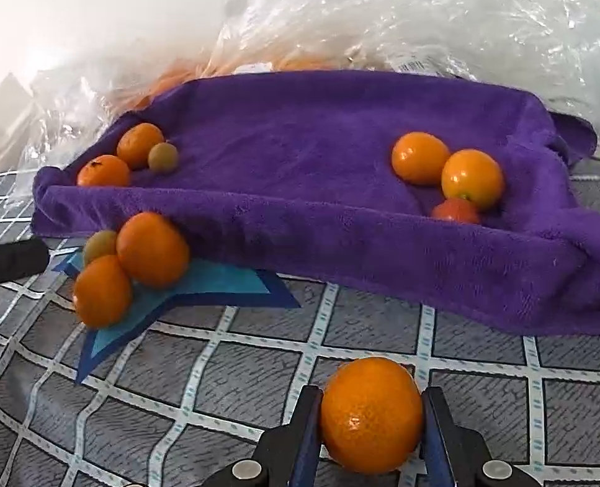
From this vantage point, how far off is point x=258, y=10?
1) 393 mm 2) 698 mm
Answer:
1
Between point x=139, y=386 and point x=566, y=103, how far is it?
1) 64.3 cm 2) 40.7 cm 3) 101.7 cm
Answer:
2
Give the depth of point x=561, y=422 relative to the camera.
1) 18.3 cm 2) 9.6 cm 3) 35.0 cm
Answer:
2
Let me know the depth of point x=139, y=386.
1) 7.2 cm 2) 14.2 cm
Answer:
2
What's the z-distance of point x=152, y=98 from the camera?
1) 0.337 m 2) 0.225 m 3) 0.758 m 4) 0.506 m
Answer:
1
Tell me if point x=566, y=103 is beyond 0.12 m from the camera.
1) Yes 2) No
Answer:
1
